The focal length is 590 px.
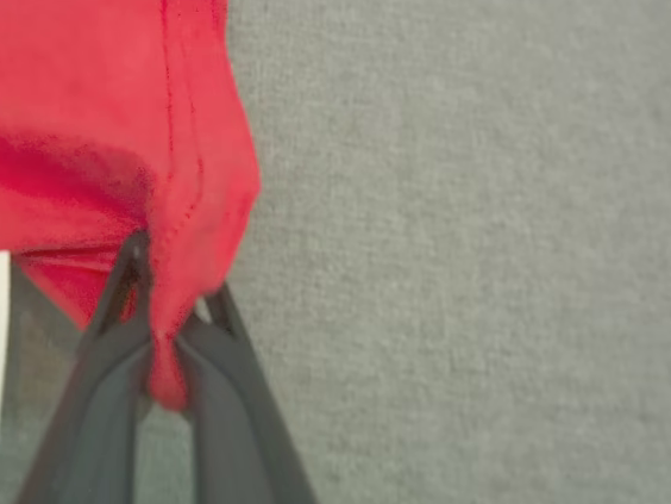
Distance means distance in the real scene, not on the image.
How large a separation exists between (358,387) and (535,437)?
0.04 m

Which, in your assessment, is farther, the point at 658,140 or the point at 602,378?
the point at 658,140

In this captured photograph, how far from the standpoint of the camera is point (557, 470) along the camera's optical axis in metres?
0.16

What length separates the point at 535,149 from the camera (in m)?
0.20

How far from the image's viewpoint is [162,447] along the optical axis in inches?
4.83

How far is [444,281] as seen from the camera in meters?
0.17

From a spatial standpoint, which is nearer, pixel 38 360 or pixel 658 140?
pixel 38 360

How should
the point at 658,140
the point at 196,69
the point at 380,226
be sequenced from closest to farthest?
the point at 196,69 < the point at 380,226 < the point at 658,140

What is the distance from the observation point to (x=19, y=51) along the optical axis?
0.13 metres

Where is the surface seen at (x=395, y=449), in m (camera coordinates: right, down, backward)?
(0.013, 0.045, -0.144)

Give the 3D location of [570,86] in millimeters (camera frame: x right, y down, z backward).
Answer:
(75, -55, -214)

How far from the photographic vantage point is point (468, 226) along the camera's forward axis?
0.17 meters

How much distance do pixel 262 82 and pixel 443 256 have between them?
0.07 m

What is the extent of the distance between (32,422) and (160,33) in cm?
10.2

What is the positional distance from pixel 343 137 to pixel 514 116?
5.9 cm

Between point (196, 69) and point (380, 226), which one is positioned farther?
point (380, 226)

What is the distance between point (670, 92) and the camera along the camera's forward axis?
229 millimetres

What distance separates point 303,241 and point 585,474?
85 mm

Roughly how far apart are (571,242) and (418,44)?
0.251 ft

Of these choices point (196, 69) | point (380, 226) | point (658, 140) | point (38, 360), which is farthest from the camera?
point (658, 140)

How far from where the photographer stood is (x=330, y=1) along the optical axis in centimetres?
19.7

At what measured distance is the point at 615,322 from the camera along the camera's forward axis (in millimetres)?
179

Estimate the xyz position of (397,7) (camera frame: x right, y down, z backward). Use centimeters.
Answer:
(2.1, -8.3, -20.6)
